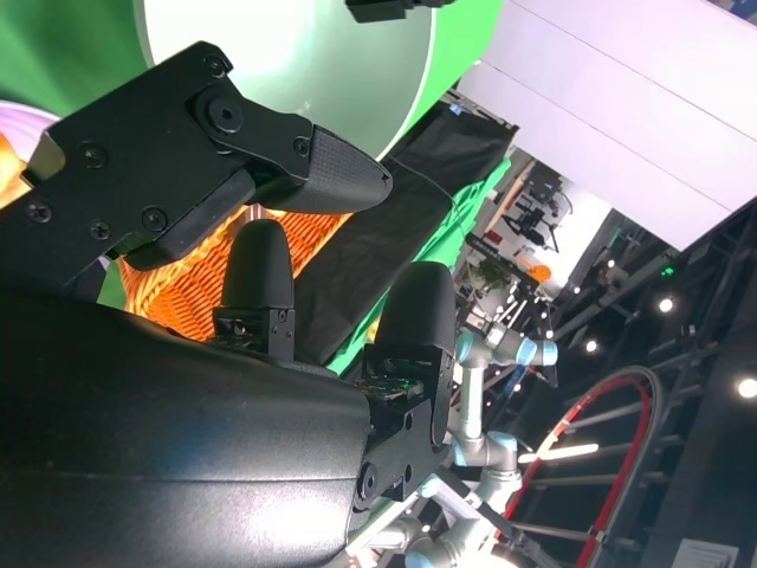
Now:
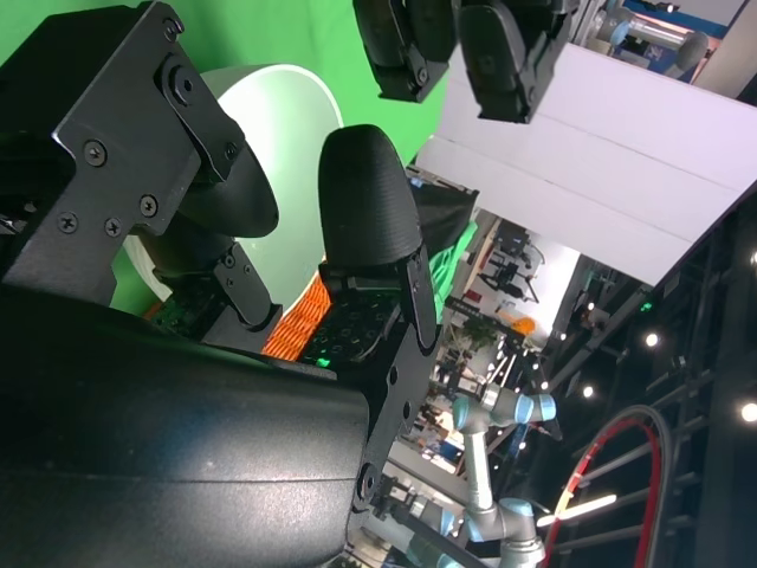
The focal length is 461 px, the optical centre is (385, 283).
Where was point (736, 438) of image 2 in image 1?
[727, 410]
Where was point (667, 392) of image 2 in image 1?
[670, 357]
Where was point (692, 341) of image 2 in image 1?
[706, 312]
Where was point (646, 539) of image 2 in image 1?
[619, 487]
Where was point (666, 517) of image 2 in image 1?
[642, 471]
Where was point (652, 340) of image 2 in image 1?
[666, 305]
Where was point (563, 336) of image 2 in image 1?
[577, 290]
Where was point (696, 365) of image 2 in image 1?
[705, 335]
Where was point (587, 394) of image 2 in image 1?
[589, 348]
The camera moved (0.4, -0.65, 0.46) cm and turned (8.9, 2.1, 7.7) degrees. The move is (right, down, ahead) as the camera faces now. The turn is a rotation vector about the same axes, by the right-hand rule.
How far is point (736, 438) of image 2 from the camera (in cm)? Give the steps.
Match in image 1: (727, 410)
Lens distortion: small
Without the rotation = (727, 410) rotated by (-8.9, -2.1, -7.7) degrees = (736, 438)
Shift in x = 736 - 736 = 0 px, too small to triangulate
Depth by eye ≈ 284.3 cm
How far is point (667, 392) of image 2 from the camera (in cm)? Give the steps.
Match in image 1: (670, 357)
Lens distortion: small
Without the rotation = (670, 357) rotated by (-8.9, -2.1, -7.7) degrees = (668, 391)
Shift in x = 668 - 667 = 1 px, too small to triangulate
Depth by eye ≈ 384.3 cm
